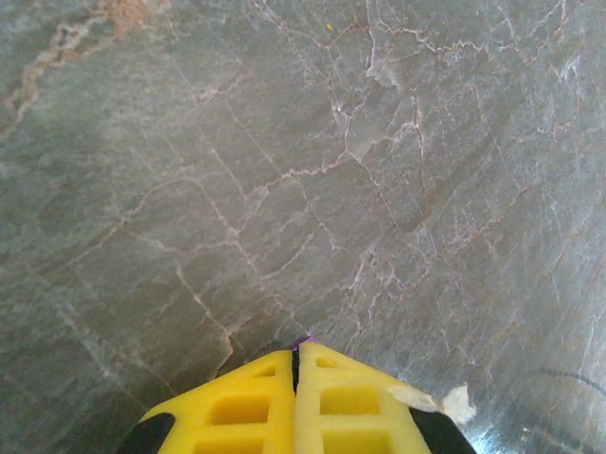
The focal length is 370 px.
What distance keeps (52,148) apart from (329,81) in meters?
0.065

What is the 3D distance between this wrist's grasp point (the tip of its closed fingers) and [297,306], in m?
0.015

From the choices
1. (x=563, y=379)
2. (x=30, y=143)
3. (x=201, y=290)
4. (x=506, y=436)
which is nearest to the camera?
(x=30, y=143)

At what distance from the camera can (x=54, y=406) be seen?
0.219 feet

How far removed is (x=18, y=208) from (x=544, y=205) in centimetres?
21.1

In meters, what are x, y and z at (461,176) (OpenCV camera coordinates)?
(0.060, -0.019, 0.138)

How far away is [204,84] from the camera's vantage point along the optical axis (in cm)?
7.7

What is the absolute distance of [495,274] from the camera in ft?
0.530

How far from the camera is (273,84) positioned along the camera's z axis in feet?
0.285

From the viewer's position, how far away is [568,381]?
234mm

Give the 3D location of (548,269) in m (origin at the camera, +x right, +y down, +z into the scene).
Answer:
(0.133, 0.022, 0.196)

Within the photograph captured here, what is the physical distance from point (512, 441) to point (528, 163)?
0.142 meters

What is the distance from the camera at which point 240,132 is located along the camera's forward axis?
3.28 inches

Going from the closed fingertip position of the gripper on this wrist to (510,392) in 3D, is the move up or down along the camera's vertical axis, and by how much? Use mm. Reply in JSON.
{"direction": "down", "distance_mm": 47}

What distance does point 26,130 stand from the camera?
0.061 meters

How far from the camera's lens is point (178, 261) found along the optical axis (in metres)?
0.078

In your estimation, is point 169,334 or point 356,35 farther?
point 356,35

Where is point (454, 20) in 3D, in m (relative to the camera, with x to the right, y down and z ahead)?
(0.053, -0.071, 0.126)

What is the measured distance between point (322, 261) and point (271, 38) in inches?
2.23

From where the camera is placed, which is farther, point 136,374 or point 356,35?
point 356,35

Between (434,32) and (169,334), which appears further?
(434,32)

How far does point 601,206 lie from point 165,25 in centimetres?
27.8

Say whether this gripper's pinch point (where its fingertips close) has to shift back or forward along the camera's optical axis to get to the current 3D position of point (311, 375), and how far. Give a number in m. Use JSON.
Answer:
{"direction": "back", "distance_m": 0.020}

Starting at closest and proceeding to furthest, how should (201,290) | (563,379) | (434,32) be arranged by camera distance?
(201,290), (434,32), (563,379)

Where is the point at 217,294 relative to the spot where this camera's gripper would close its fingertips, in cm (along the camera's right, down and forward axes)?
(-1.9, -2.0, -1.0)

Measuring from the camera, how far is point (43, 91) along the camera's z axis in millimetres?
61
